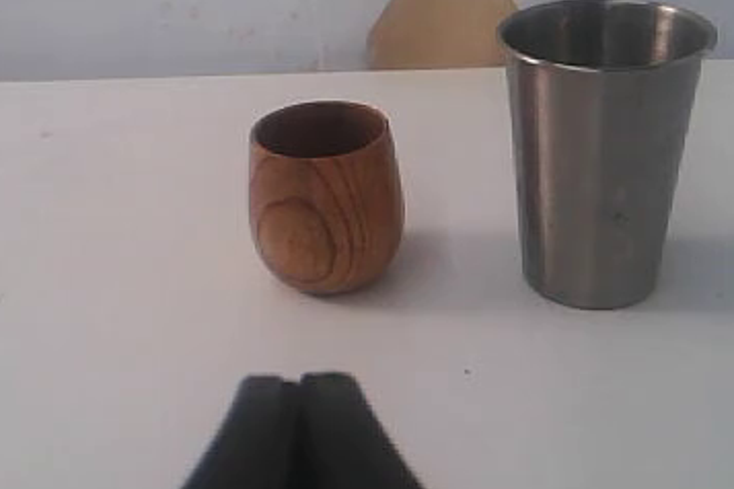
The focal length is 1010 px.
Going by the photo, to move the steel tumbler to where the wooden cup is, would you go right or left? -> left
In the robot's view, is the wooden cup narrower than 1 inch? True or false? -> false
